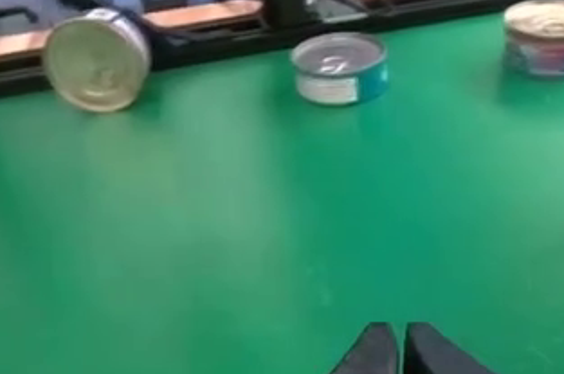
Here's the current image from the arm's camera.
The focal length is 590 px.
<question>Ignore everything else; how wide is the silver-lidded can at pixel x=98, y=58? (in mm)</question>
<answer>89 mm</answer>
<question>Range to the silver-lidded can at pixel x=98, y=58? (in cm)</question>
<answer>51.0 cm</answer>
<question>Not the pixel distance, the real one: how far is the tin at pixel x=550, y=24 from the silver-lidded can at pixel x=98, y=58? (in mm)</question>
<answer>398 mm</answer>
